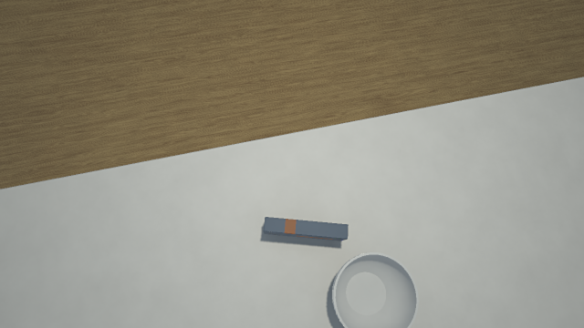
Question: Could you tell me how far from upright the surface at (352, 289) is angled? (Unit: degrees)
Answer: 90

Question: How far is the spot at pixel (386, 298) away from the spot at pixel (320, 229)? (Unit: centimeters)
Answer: 16.7

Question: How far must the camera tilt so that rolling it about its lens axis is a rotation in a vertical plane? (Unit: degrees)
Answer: 74

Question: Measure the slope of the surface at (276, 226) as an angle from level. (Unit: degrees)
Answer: 0

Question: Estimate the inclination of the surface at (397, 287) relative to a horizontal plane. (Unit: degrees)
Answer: 53

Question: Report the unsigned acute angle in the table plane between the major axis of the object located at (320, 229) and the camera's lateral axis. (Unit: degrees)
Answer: 5

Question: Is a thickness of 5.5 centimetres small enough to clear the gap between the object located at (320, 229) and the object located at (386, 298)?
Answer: no

